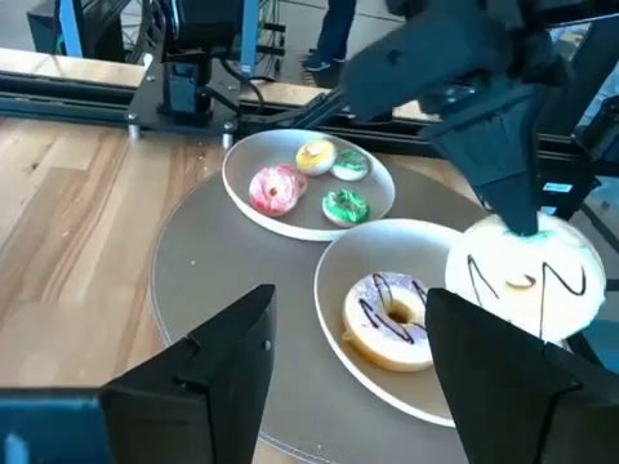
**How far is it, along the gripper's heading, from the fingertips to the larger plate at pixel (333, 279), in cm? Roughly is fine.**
About 22 centimeters along the axis.

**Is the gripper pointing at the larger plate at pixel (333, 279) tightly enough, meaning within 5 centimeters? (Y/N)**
N

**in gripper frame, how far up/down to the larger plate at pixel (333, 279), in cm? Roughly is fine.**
In the tool frame, the vertical correction needed to align with the larger plate at pixel (333, 279) is 10 centimeters down.

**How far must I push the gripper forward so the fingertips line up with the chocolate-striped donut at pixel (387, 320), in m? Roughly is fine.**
The chocolate-striped donut at pixel (387, 320) is 0.18 meters ahead.

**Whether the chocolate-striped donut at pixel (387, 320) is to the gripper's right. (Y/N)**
Y

